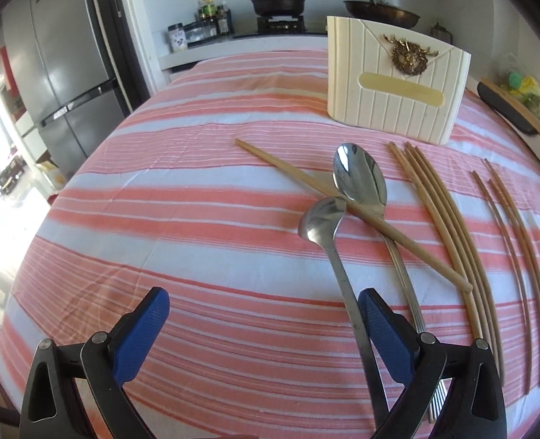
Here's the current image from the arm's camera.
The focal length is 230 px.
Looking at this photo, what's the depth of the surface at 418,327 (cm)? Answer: I'd say 9.6 cm.
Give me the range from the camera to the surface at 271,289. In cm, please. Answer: That's 12.2 cm.
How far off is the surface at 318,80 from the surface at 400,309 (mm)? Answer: Looks like 366 mm.
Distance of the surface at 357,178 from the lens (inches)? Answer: About 5.9 in from the camera.
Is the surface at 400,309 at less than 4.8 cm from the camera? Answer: no
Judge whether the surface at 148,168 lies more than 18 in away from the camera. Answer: no
